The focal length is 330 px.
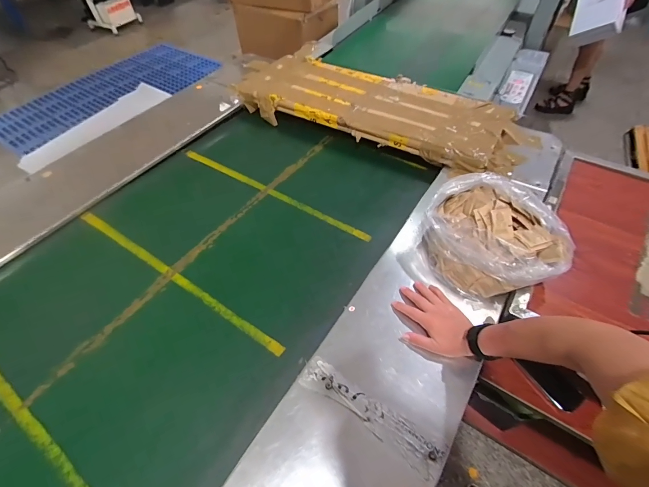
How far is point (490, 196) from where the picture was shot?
2.393ft

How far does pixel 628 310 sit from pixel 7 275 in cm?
139.0

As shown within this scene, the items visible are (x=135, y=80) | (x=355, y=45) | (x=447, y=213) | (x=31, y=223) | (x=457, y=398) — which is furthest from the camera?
(x=135, y=80)

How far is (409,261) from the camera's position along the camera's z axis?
756 mm

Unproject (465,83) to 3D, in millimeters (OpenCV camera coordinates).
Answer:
(489, -553, 1127)

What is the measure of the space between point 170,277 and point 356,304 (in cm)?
44.4

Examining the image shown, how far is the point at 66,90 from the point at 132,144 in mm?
890

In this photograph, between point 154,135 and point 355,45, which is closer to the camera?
point 154,135

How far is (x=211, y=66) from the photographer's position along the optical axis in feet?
5.831

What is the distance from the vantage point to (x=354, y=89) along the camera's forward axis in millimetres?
1163

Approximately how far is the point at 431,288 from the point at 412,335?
0.117m

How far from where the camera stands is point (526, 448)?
1.093 m

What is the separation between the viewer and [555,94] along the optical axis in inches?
83.36

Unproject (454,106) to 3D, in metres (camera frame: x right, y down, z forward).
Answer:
(0.428, -0.452, 1.076)

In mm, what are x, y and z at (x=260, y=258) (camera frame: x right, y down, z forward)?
(-163, 38, 828)

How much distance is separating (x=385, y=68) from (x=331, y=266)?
95.3cm

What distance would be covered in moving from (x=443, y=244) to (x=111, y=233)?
854mm

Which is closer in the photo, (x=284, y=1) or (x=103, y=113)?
(x=103, y=113)

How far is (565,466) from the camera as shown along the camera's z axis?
103.4 cm

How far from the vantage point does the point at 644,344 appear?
33.8 centimetres

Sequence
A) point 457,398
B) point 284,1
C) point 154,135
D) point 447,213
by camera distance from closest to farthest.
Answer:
1. point 457,398
2. point 447,213
3. point 154,135
4. point 284,1

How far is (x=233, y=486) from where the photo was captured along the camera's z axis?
50.0 cm

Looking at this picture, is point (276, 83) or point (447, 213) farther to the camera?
point (276, 83)
